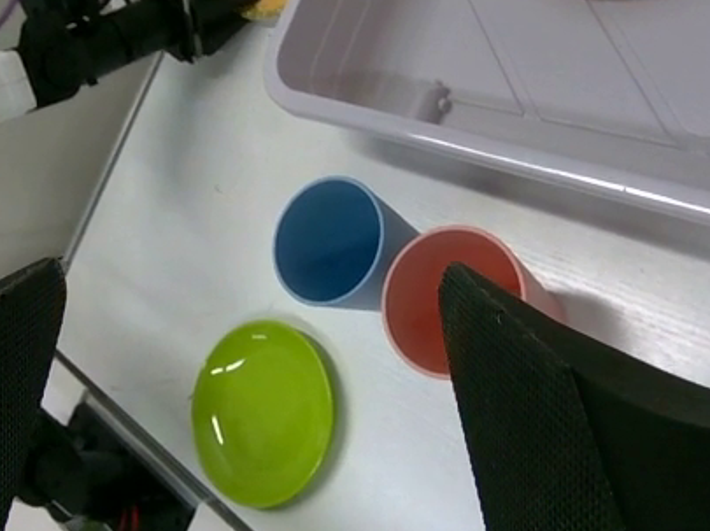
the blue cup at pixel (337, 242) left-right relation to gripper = right
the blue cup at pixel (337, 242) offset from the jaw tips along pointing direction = 215 mm
